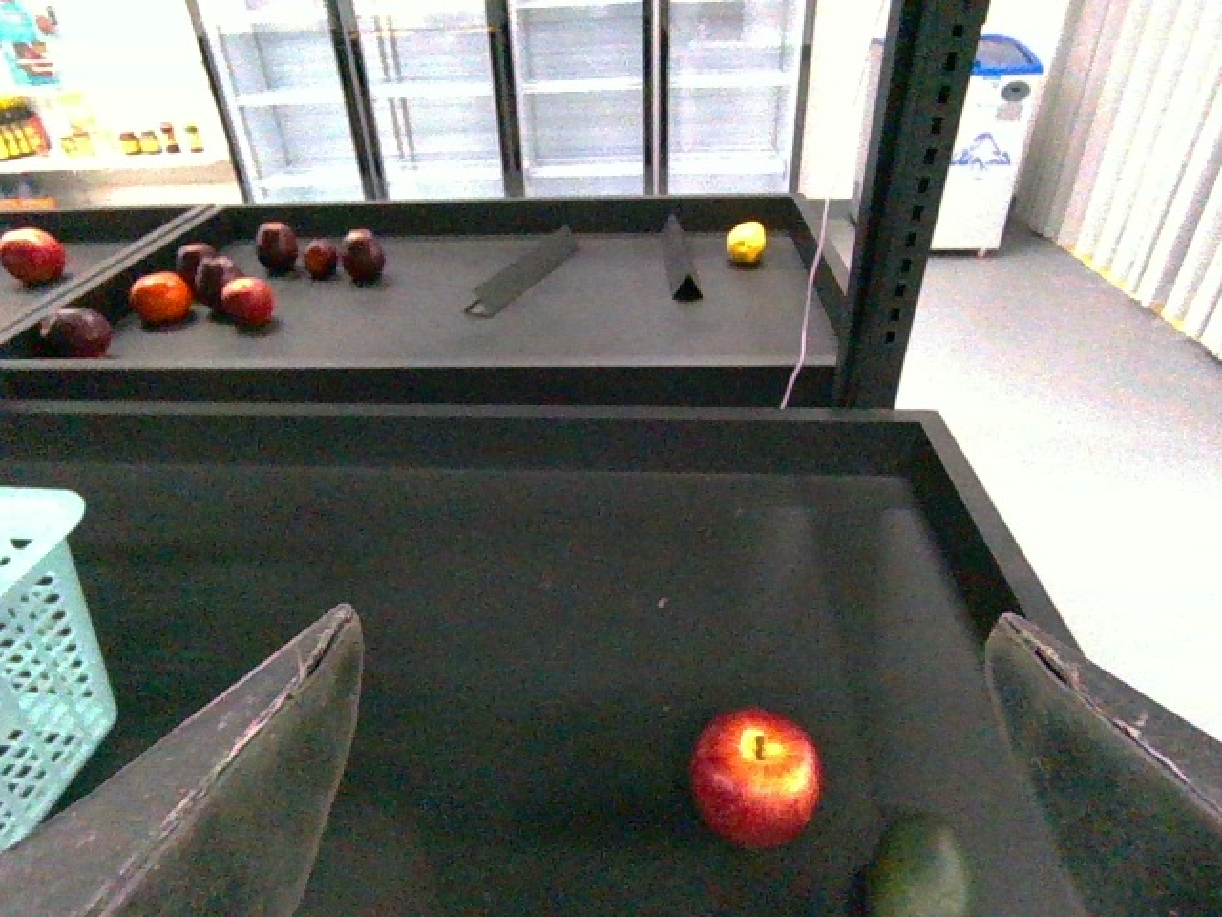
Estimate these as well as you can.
Question: When the steel post seen at (x=917, y=191) is the comparison point, does the apple seen at (x=758, y=776) sit farther from the camera or closer to it?
A: closer B: farther
Answer: A

Question: Picture the camera frozen in place: which way must the steel post seen at (x=917, y=191) move to reach the horizontal centre of the image?
A: right B: left
Answer: B

Question: Quick check: is the apple seen at (x=758, y=776) less than 190 mm wide?
A: No B: Yes
Answer: B

Question: To reach the steel post seen at (x=917, y=191), which vertical direction in the picture must the apple seen at (x=758, y=776) travel?
A: down B: up
Answer: B

